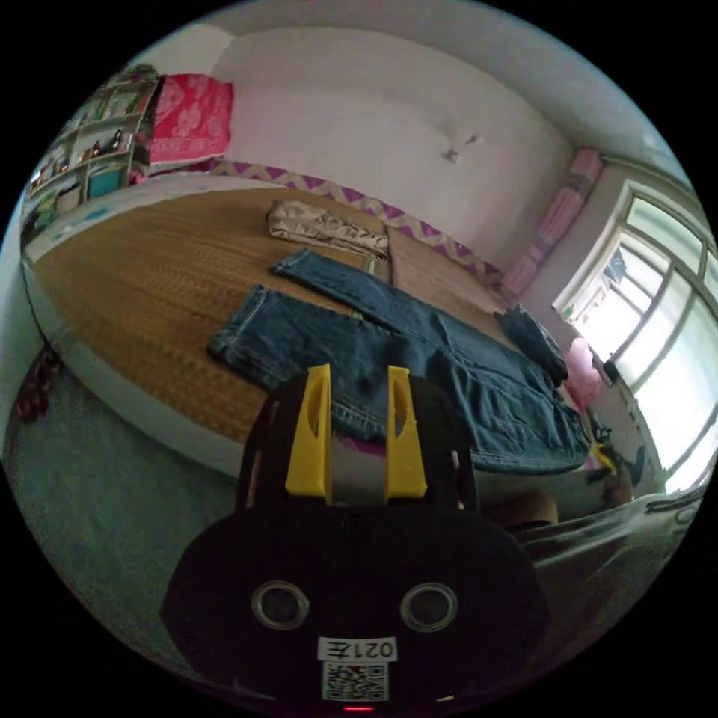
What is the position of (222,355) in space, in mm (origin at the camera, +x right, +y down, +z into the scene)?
(-173, -13, 227)

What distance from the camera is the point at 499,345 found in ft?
2.461

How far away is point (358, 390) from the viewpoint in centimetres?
30.7

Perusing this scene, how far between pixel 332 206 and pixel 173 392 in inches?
75.80

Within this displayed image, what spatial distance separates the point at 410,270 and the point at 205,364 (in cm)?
91.1

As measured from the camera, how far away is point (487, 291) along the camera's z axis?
1682 millimetres

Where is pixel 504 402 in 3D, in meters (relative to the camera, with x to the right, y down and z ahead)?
(0.356, 0.090, 0.461)

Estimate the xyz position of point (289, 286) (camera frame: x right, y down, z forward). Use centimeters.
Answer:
(-15.4, -16.7, 40.8)

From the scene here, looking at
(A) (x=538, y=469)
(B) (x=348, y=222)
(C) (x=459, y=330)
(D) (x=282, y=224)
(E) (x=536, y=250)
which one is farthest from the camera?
(E) (x=536, y=250)

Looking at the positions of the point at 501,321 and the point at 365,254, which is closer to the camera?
the point at 365,254

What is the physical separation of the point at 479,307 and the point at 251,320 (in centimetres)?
117.8

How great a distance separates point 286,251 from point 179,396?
0.475 meters

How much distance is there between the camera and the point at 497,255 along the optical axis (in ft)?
6.817

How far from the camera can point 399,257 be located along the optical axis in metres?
0.992

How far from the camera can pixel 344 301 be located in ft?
1.446

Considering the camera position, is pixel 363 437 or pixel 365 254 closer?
pixel 363 437

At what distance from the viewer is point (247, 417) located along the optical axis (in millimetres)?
231

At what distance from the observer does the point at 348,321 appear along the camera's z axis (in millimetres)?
395

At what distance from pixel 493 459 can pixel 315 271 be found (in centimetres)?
56.7

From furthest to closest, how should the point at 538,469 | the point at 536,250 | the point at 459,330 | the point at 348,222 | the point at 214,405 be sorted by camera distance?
1. the point at 536,250
2. the point at 348,222
3. the point at 459,330
4. the point at 538,469
5. the point at 214,405

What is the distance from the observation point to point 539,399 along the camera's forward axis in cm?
53.7

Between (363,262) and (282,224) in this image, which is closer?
(282,224)

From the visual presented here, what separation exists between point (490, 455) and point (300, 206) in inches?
40.84
